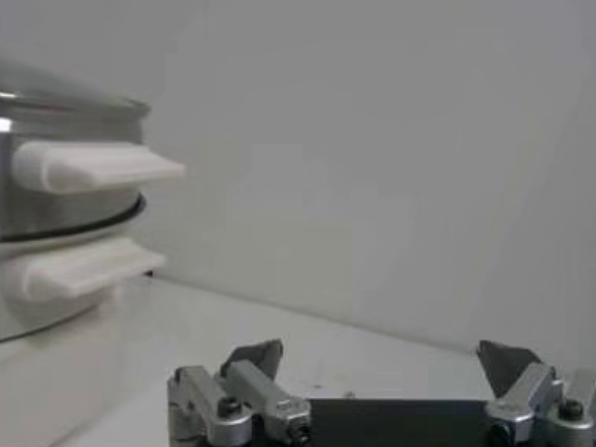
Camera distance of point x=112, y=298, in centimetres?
About 38.1 cm from the camera.

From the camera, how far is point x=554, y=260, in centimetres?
Looks like 52.1 cm.

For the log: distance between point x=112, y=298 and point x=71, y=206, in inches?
Looks like 3.9 in.

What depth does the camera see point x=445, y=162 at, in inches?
That's 21.3 in.

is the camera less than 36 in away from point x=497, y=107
Yes

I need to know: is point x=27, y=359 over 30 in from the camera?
No

